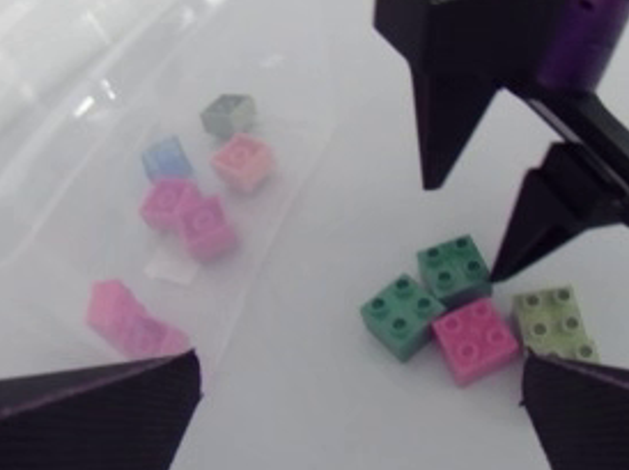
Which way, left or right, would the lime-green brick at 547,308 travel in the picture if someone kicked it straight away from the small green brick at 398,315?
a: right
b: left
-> a
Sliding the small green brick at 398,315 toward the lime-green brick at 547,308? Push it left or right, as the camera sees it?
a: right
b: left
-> a
